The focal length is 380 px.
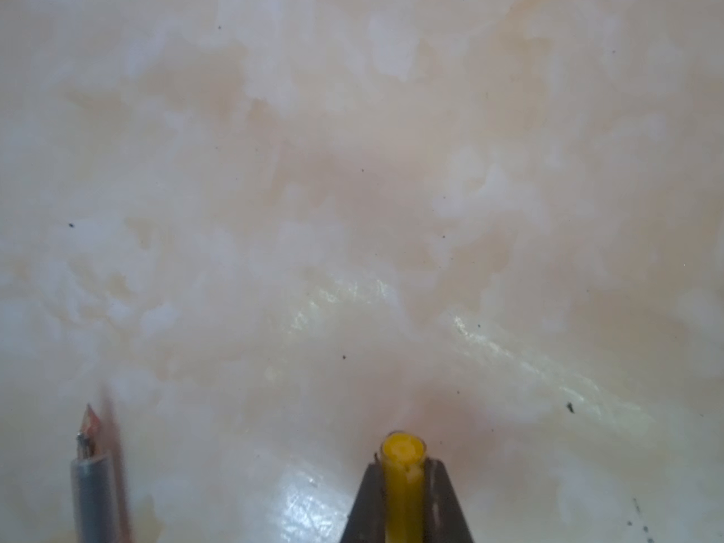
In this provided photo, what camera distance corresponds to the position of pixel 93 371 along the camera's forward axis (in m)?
0.134

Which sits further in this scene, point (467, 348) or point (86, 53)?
point (86, 53)

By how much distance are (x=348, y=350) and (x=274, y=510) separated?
0.175 ft

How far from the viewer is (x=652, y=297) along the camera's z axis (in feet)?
0.347

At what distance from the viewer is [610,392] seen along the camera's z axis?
0.353 feet

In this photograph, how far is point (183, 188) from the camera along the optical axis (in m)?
0.130

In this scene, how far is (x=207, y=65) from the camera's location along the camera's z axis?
129 mm

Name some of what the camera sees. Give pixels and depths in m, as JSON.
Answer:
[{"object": "yellow cap", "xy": [403, 506], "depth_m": 0.088}]

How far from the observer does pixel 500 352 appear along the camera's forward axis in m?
0.113

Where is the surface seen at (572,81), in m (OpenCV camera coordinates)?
(0.066, -0.056, 0.110)

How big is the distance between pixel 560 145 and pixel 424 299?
0.204 ft

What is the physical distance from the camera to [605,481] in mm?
108

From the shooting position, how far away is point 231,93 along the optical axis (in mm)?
128

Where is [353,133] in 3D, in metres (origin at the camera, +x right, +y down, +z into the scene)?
(-0.002, -0.042, 0.121)

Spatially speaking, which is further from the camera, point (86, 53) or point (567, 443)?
point (86, 53)

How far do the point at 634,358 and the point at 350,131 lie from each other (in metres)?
0.111

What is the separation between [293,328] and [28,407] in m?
0.092
